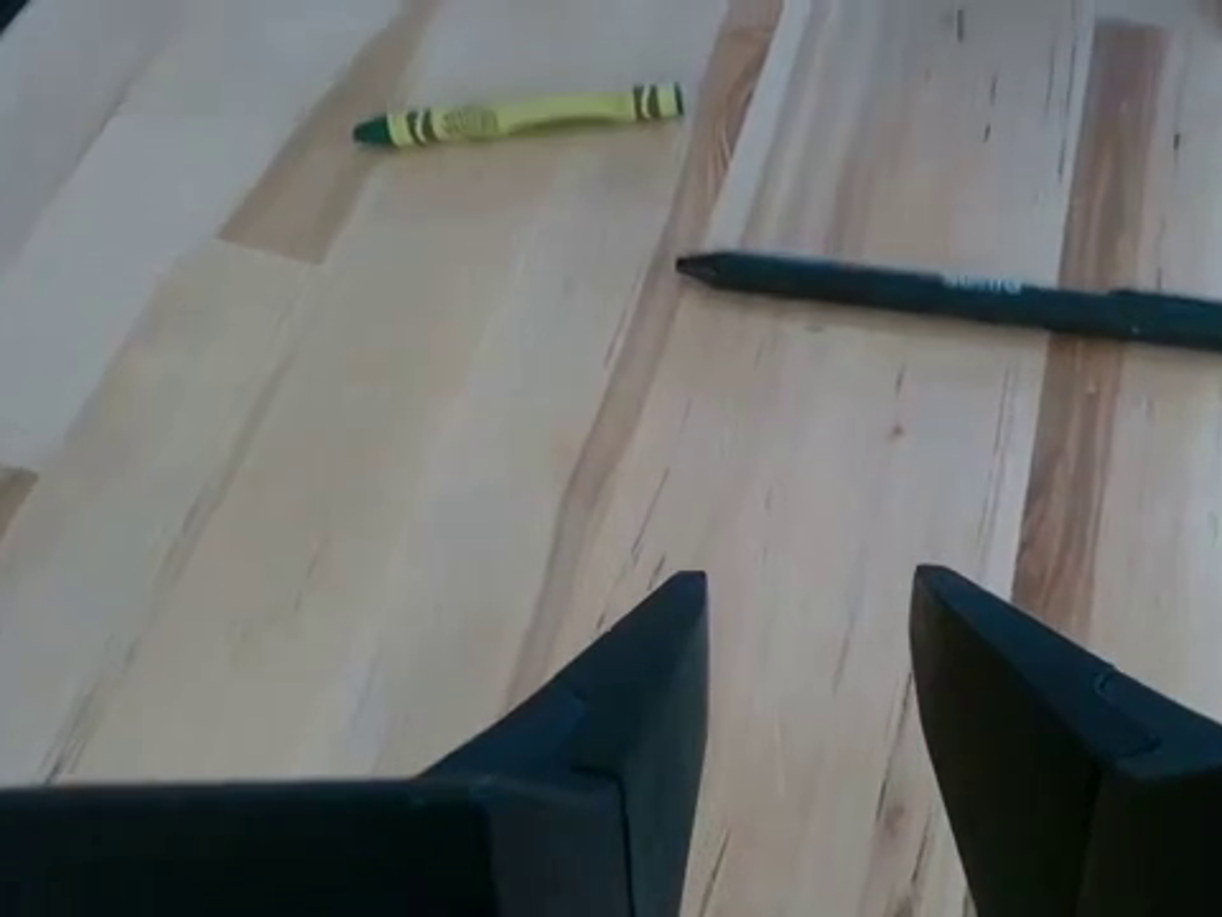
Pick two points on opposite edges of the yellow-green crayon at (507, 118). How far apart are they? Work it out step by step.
Physical span ≈ 9.1 cm
Edges: (352, 135), (683, 100)
Span in the image = √((683 − 352)² + (135 − 100)²) = 333 px
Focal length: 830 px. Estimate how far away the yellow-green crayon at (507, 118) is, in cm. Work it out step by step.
Depth = focal length × physical span ÷ span in the image = 830 × 9.1 ÷ 333 = 22.7 cm
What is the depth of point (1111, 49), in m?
0.230
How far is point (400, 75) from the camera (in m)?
0.237
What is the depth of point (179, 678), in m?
0.173
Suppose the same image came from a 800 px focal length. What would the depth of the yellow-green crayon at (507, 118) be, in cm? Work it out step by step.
Depth = focal length × physical span ÷ span in the image = 800 × 9.1 ÷ 333 = 21.9 cm
